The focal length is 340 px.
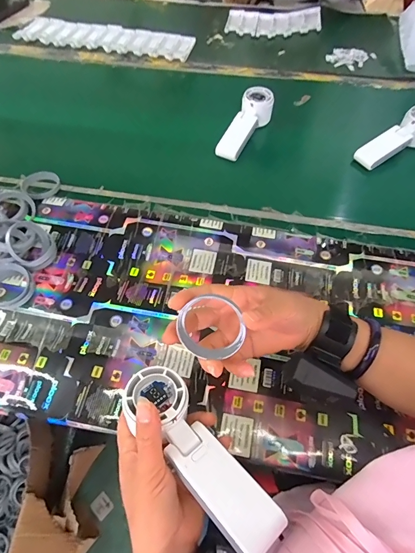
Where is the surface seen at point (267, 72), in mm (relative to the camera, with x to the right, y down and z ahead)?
(137, -462, 775)

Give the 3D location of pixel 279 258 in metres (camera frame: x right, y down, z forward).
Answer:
(0.104, -0.026, 0.492)

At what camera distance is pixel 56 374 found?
15.89 inches

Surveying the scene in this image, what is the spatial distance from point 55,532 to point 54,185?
0.72m

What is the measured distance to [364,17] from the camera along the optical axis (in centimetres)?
86.3

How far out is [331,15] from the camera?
2.877 feet

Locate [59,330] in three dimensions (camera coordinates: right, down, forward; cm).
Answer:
(-18.8, 6.9, 43.4)

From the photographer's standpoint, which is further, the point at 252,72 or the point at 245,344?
the point at 252,72

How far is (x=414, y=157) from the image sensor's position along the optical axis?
66.8 cm

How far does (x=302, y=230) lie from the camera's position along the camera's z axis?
20.50 inches

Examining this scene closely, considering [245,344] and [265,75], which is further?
[265,75]

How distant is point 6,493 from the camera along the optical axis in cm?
80.3

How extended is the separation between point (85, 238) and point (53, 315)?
0.421ft

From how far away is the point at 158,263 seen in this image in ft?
1.62

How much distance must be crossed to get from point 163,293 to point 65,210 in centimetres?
21.7

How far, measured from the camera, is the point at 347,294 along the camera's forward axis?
1.532 ft

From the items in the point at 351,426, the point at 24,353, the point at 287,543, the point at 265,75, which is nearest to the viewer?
the point at 287,543

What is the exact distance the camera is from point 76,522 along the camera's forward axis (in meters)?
0.78

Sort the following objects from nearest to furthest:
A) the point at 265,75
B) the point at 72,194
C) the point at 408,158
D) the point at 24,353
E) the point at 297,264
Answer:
the point at 24,353, the point at 297,264, the point at 72,194, the point at 408,158, the point at 265,75

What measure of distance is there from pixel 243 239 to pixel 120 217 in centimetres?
19.2

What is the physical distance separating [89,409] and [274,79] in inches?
30.29

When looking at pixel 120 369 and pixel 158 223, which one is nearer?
pixel 120 369

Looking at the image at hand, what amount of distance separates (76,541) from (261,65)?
1.17m
